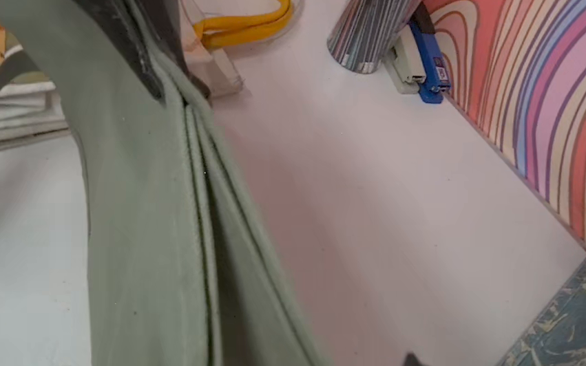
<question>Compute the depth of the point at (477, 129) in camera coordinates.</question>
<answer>About 72.1 cm</answer>
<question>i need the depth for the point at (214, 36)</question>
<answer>About 56.0 cm</answer>
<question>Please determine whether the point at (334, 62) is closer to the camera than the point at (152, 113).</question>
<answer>No</answer>
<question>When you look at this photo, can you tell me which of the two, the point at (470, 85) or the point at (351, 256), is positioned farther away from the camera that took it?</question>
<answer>The point at (470, 85)</answer>
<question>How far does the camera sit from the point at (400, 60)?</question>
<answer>About 65.9 cm</answer>
